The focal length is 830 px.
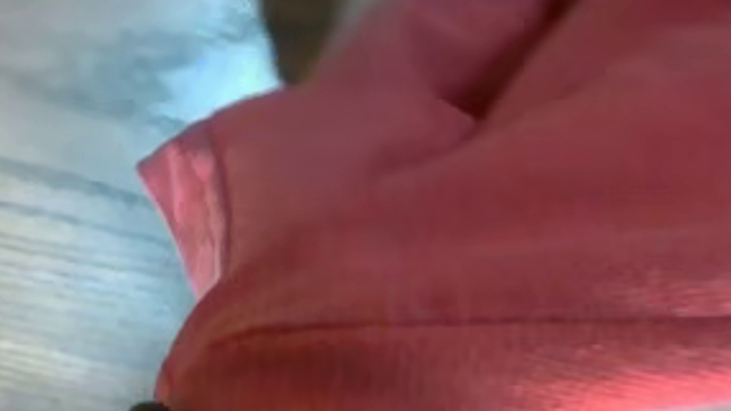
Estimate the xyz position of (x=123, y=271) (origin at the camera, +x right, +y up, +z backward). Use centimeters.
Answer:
(-8.7, -2.4, -29.1)

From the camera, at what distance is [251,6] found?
0.246m

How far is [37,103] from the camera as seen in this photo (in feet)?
0.857

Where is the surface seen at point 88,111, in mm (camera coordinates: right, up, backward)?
(-91, 31, -263)

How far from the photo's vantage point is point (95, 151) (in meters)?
0.269

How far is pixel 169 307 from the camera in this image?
297 millimetres

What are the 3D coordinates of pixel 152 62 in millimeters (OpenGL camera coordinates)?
(-68, 45, -255)

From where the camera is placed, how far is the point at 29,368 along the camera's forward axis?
0.313 m

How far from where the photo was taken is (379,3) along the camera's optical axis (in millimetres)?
246

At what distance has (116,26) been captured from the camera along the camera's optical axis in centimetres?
24.9

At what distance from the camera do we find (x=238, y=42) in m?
0.252

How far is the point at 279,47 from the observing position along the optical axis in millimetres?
252
